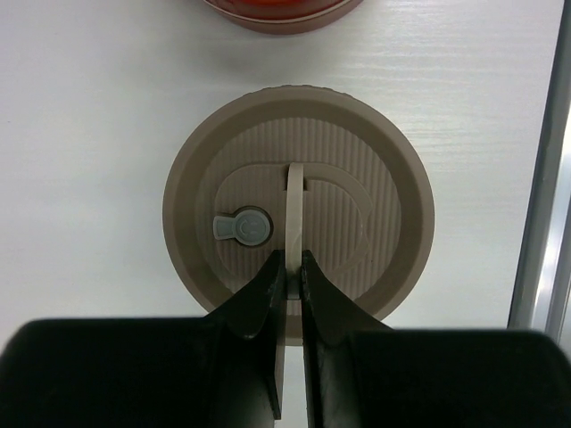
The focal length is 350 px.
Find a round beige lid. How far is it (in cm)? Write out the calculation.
Pixel: (368, 193)
Edges: (165, 193), (433, 207)
Apparent size = sqrt((433 - 165)^2 + (207 - 193)^2) = 268 px
Actual size: about 11.0 cm
Depth = focal length * actual size / apparent size = 350 * 11.0 / 268 = 14.4 cm
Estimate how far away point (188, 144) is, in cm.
13.9
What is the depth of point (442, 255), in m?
0.208
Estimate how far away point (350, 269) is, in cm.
15.3
